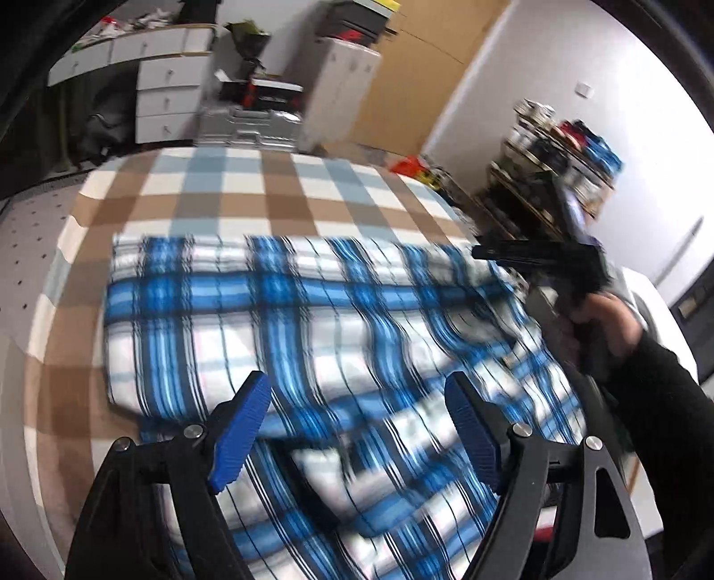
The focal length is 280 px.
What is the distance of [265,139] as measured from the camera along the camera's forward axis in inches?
36.58

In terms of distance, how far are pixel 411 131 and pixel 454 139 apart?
0.357 meters

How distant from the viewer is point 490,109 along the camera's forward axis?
57.65 inches

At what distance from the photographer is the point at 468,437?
0.083m

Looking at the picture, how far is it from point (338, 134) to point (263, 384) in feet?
4.765

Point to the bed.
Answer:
[232,188]

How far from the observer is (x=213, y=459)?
6.0 centimetres

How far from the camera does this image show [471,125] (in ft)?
5.440

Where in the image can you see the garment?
(312, 321)

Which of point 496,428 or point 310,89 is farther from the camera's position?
point 310,89

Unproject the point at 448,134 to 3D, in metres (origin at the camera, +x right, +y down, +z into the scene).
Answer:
(0.765, -1.420, 1.863)

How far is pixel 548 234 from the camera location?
1195 mm

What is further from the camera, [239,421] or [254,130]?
[254,130]

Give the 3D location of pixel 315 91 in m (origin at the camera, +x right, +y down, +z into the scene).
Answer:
(-0.192, -1.010, 0.993)

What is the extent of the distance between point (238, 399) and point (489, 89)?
2.382 meters

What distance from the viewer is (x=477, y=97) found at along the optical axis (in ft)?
5.000

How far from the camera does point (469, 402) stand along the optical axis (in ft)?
0.285

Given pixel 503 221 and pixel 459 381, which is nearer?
pixel 459 381

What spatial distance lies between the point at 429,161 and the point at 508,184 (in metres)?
0.832
